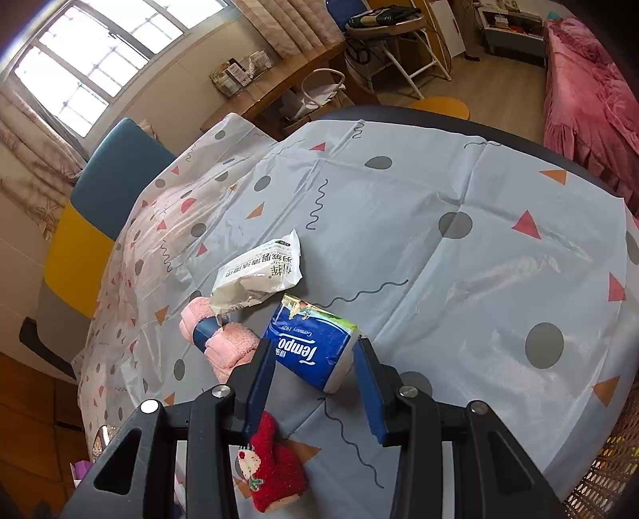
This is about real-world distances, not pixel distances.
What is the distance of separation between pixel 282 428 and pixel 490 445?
0.579ft

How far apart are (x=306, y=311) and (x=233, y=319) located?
119 millimetres

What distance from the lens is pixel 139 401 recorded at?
30.5 centimetres

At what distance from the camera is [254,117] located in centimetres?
57.4

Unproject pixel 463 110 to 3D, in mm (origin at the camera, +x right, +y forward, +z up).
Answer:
(527, 589, 591)

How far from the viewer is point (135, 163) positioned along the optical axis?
0.630 m

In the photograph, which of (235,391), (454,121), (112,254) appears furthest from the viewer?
(112,254)

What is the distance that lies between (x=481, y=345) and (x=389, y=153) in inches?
8.78

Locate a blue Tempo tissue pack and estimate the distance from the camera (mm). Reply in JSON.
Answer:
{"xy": [312, 343], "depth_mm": 173}

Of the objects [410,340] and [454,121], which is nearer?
[410,340]

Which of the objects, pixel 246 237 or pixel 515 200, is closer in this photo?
pixel 515 200

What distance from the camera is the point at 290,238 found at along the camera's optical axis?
0.814 ft

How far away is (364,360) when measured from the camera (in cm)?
10.1

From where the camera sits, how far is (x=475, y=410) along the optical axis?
0.203 feet

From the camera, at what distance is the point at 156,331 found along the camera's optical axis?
0.329 meters

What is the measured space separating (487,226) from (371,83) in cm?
155.8

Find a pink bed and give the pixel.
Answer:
(591,100)

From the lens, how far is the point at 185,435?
6.2cm

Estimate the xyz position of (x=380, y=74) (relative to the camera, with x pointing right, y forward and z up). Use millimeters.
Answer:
(441, 1172, 1362)

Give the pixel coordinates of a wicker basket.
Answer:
(607, 479)
